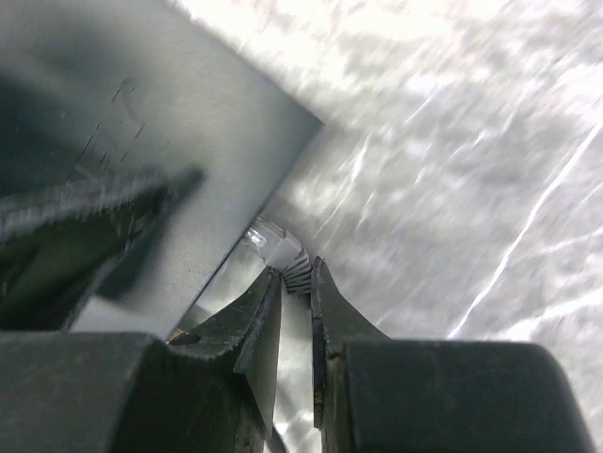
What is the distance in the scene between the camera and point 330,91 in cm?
13.6

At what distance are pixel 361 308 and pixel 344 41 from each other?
105mm

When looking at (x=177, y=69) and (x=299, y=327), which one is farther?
(x=299, y=327)

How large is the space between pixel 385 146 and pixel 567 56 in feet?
0.24

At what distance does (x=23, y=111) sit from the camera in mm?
111

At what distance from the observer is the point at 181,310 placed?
4.96 inches

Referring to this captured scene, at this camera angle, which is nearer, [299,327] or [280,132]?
[280,132]

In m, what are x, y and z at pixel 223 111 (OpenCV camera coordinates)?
(-0.026, -0.034, 0.112)

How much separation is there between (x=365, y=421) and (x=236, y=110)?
101mm

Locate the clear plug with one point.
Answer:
[275,247]

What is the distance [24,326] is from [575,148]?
18.9 centimetres

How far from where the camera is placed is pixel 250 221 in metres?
0.12

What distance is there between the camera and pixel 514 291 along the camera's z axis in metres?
0.16

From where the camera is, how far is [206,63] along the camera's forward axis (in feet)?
0.37

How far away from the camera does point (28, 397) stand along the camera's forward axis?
3.1 cm

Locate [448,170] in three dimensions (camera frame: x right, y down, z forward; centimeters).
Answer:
(5.5, -2.1, 14.5)

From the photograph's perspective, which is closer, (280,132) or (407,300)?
(280,132)

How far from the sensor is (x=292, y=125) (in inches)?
4.58
